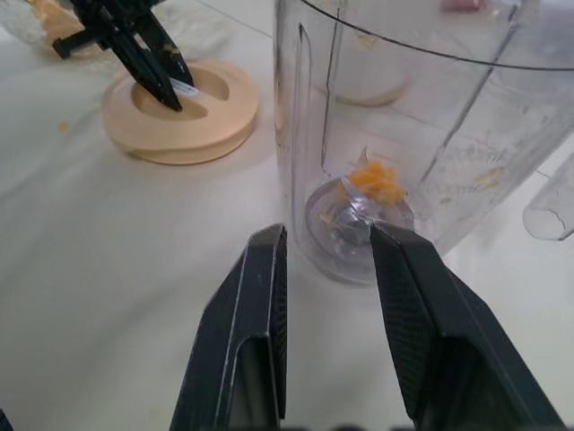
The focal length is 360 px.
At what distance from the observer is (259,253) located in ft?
0.248

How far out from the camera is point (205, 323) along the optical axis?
0.204ft

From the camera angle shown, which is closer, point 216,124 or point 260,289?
point 260,289

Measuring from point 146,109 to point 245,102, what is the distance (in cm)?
8.3

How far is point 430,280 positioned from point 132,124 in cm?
27.2

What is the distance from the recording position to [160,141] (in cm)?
27.1

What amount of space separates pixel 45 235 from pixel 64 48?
0.140 m

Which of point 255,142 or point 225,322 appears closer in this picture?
point 225,322

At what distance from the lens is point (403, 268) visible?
0.071 meters

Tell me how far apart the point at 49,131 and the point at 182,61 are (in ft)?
0.414

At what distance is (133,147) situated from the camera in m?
0.268

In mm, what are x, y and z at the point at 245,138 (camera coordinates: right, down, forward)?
(-32, -66, 306)

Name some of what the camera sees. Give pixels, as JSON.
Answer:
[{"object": "orange segment", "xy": [377, 180]}]

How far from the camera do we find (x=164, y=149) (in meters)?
0.269

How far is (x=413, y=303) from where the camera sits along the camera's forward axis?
0.212 feet

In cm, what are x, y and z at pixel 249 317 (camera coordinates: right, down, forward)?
(-0.6, 1.8, 6.1)

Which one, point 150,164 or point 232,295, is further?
point 150,164

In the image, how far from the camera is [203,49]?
390 millimetres
